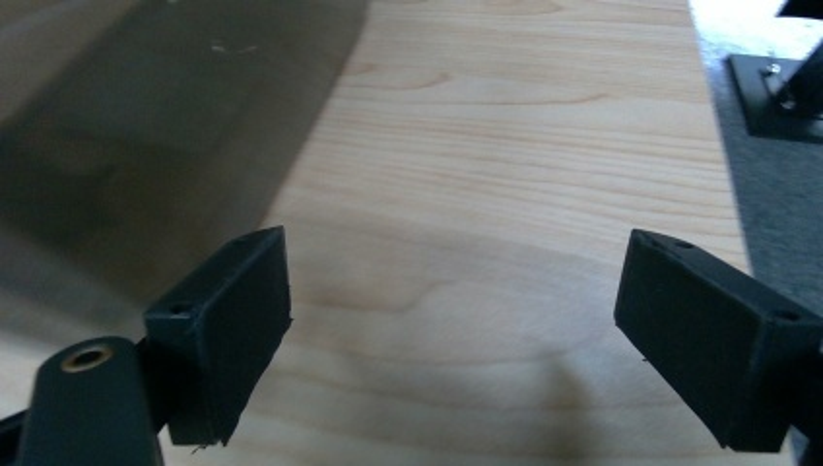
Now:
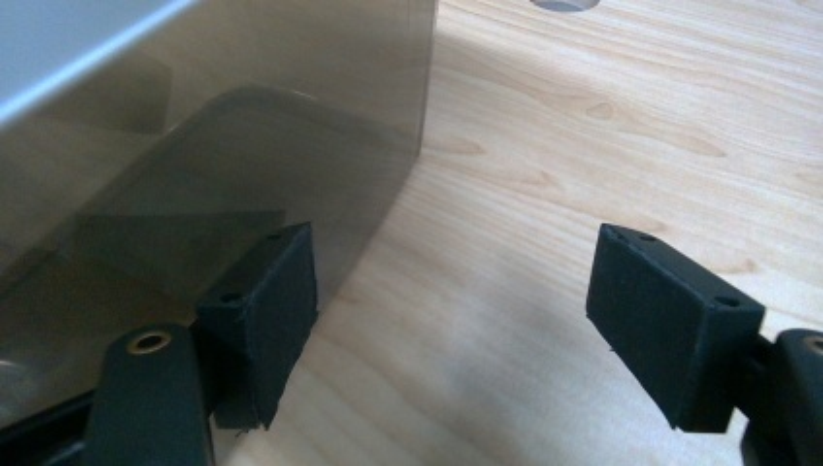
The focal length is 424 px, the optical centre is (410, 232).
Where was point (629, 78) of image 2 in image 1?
out of view
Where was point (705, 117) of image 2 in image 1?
out of view
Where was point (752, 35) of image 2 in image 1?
out of view
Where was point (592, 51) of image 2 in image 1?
out of view
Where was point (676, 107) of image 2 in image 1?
out of view
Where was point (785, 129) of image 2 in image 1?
out of view
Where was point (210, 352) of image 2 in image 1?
on the gripper
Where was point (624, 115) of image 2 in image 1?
out of view
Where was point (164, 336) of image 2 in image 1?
on the gripper
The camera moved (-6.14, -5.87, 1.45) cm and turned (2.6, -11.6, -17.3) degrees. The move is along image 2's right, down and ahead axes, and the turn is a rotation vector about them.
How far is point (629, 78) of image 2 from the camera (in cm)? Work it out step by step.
Same point in image 1: out of view, so can't triangulate
Depth ≈ 22.8 cm
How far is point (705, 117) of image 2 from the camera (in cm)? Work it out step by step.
Same point in image 1: out of view, so can't triangulate
Depth ≈ 20.9 cm
